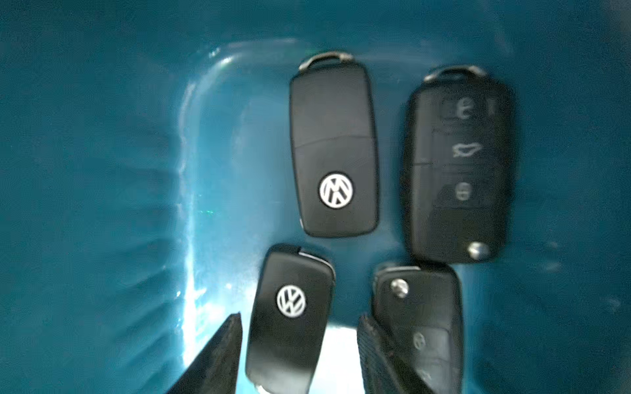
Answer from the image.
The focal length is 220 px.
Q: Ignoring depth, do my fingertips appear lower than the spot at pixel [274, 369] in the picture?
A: no
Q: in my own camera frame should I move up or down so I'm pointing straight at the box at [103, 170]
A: up
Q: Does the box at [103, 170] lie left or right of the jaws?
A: left
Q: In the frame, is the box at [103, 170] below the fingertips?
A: no
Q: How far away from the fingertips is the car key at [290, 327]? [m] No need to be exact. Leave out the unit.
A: 0.01
